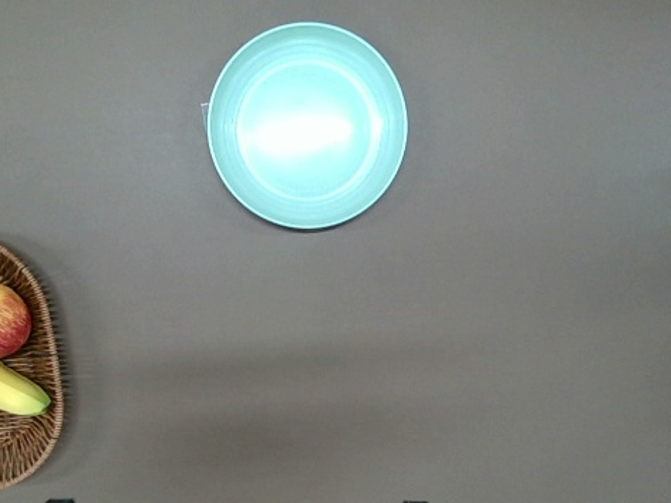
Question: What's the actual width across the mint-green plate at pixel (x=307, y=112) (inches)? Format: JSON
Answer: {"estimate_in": 7.8}

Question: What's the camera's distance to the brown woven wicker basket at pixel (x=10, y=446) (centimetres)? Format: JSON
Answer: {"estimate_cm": 59.1}

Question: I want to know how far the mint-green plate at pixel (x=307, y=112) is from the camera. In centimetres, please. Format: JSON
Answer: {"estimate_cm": 55.4}

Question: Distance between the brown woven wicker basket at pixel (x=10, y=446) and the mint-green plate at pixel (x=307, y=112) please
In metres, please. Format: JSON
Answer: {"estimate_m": 0.473}

